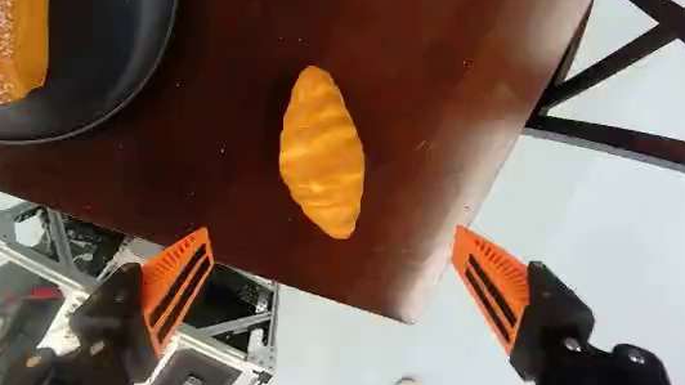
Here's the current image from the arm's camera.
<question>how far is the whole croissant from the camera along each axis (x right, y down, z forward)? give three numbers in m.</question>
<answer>[-0.007, -0.014, 0.227]</answer>
